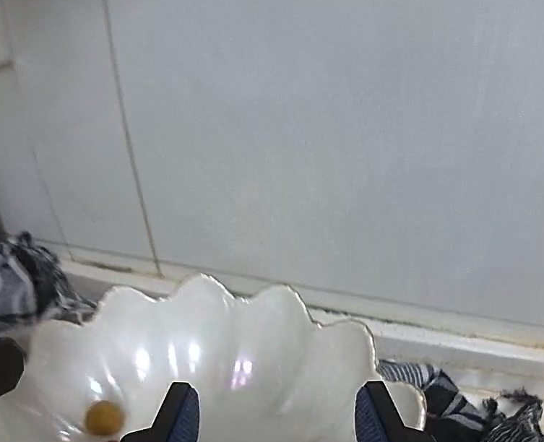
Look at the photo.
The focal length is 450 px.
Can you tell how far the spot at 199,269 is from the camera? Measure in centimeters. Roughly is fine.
35
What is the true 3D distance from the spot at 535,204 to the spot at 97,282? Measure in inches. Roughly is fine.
14
